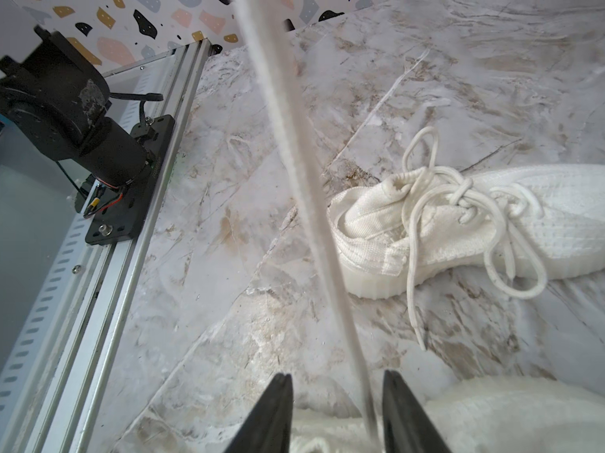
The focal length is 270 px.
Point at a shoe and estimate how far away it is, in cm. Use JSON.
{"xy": [546, 221], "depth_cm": 17.8}
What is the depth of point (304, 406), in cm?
19.8
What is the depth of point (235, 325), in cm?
23.9
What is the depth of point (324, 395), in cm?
19.8
